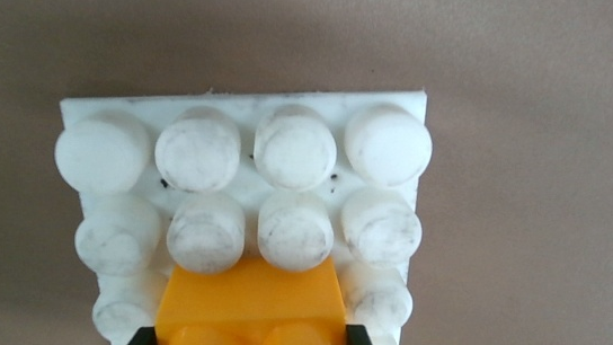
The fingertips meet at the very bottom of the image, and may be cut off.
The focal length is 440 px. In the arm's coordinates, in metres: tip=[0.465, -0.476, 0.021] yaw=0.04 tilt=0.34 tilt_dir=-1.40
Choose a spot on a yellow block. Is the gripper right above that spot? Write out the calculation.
Yellow block: pixel (251, 337)
Where the gripper would land: (253, 343)
Error right in the picture ≈ 0.001 m
Error up in the picture ≈ 0.017 m
Picture right, in the arm's axes = (cos(yaw), sin(yaw)) = (cos(0.04), sin(0.04)) = (0.999, 0.040)
Picture up, in the arm's axes = (-sin(yaw), cos(yaw)) = (-0.040, 0.999)
Move = error right * picture right + error up * picture up = 0.001 * (0.999, 0.040) + 0.017 * (-0.040, 0.999) = (0.000, 0.017) m
Goal = tip + move = (0.465, -0.476) + (0.000, 0.017) = (0.465, -0.459) m
Length of the move = sqrt(0.000^2 + 0.017^2) = 0.017 m
Lined up (within 0.02 m)? 0.017 < 0.02, so yes
